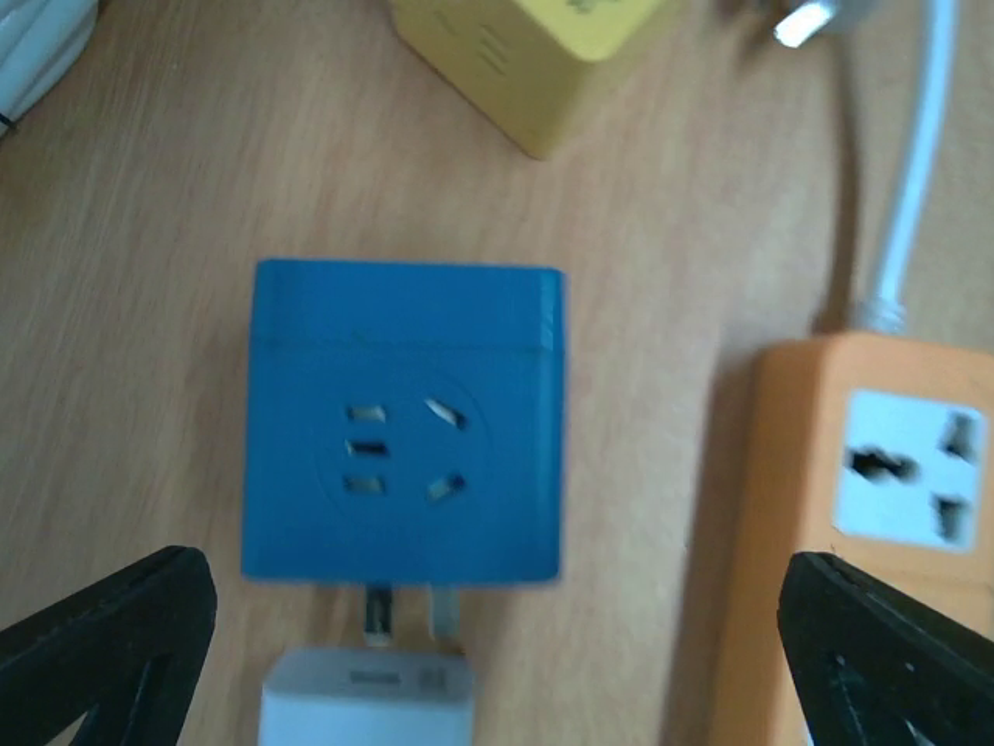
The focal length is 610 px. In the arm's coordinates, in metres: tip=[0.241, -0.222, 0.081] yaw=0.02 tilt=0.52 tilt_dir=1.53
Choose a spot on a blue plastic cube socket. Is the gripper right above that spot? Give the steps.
Blue plastic cube socket: at (409, 381)
Going straight down, the gripper lands at: (494, 563)
Gap right in the image: about -0.015 m
Gap up in the image: about 0.032 m
Image right, in the arm's axes = (cos(yaw), sin(yaw)) = (cos(0.02), sin(0.02)) = (1.000, 0.020)
Image up, in the arm's axes = (-sin(yaw), cos(yaw)) = (-0.020, 1.000)
Move = gap right * image right + gap up * image up = -0.015 * (1.000, 0.020) + 0.032 * (-0.020, 1.000) = (-0.016, 0.032) m
New position = tip + move = (0.241, -0.222) + (-0.016, 0.032) = (0.225, -0.190) m
Distance to move = sqrt((-0.016)^2 + 0.032^2) = 0.036 m
Lined up (within 0.02 m)? 0.036 >= 0.02, so no
